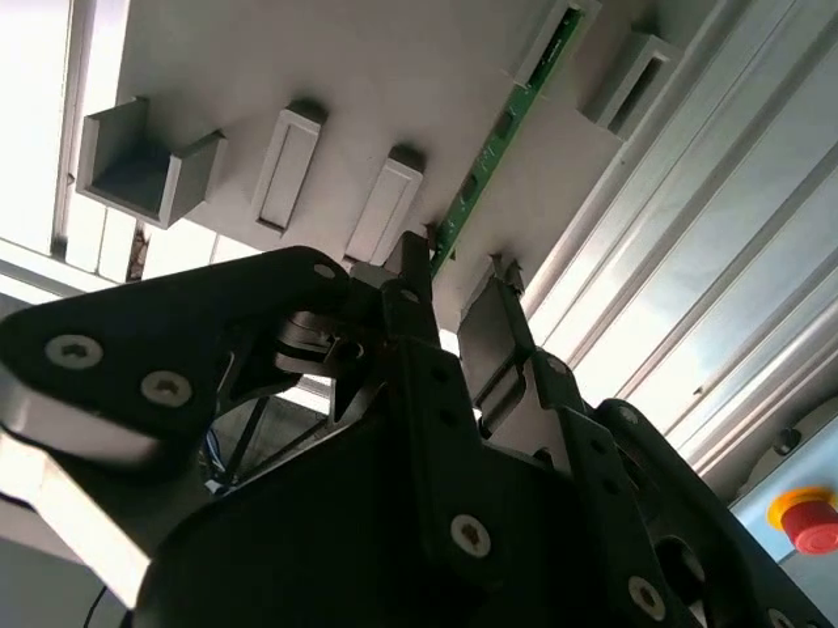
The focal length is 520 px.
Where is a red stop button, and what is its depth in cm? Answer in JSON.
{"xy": [809, 518], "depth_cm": 27.1}
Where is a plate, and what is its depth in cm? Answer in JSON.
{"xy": [326, 66], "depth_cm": 21.2}
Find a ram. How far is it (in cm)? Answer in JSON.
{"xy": [494, 136], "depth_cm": 22.0}
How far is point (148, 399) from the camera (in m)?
0.067
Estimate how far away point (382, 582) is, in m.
0.062
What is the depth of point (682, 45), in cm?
20.4
